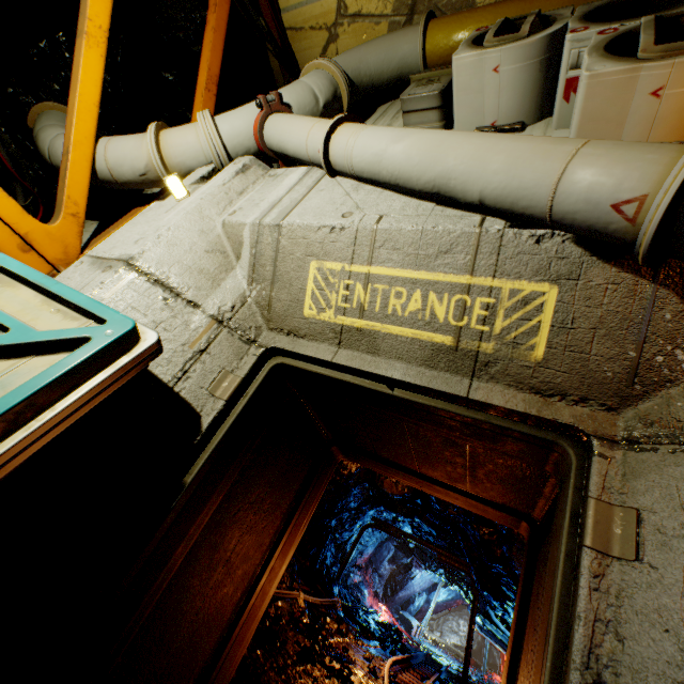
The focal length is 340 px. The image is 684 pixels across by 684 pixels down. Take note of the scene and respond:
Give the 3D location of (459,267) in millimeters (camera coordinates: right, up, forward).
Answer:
(641, 407, 1873)

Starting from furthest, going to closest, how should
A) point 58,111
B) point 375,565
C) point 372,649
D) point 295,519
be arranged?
point 375,565 > point 372,649 > point 58,111 > point 295,519

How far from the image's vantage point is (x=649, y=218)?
45.6 inches

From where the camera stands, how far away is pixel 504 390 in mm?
1768

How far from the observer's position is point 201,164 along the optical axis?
11.2 ft

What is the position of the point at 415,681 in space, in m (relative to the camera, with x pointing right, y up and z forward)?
(1.81, -8.40, 8.47)

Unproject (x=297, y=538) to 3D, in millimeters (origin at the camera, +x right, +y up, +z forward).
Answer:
(-432, -1910, 3330)

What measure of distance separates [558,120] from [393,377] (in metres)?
2.63

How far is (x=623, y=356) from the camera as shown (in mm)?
1529

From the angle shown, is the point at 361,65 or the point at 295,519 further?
the point at 361,65

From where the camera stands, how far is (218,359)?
7.82ft

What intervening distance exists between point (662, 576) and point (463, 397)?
0.93 m

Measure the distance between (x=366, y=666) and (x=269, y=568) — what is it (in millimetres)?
6346

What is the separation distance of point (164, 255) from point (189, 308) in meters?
0.47

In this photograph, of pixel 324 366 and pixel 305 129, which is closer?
pixel 324 366

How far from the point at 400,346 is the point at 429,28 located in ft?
12.8

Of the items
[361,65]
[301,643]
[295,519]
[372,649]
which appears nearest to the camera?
[295,519]

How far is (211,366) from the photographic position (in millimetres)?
2350

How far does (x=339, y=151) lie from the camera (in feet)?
8.14

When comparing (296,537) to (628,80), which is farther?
(296,537)

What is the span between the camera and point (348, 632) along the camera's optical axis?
9.41 metres

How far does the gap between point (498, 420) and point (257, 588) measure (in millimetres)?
2530

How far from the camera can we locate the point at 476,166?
167cm
